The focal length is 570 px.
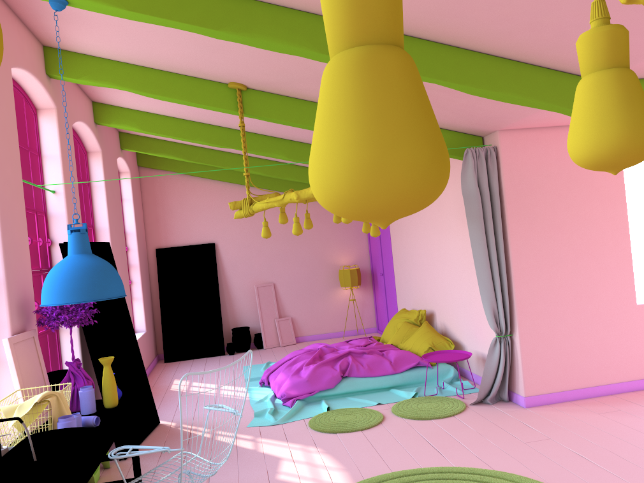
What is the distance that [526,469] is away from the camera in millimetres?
4398

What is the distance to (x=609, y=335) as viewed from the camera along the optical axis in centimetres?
609

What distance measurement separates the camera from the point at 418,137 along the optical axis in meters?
0.37

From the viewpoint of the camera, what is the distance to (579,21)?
3473mm

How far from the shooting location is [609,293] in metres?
6.11

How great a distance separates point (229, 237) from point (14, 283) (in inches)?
285

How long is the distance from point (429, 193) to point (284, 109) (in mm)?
5724

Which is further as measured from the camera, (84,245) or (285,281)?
(285,281)

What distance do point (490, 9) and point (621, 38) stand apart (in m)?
3.15

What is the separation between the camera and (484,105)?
17.2 ft

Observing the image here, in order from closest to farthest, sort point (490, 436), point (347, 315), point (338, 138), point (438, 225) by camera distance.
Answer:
point (338, 138)
point (490, 436)
point (438, 225)
point (347, 315)

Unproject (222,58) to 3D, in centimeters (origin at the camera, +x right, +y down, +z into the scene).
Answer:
(-90, -165, 511)

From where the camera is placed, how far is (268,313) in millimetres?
11333

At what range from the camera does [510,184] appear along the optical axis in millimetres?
5955

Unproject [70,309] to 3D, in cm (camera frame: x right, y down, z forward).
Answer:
(-189, 52, 425)

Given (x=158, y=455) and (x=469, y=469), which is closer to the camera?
(x=469, y=469)

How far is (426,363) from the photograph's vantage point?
7.30 m

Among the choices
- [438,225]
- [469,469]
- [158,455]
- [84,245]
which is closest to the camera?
[84,245]

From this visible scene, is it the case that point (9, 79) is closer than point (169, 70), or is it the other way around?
point (9, 79)

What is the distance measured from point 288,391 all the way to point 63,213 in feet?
10.9

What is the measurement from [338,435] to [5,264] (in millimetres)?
3397

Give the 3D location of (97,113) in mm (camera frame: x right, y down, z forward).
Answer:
(-2977, -1698, 7539)

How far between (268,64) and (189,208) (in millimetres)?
6668
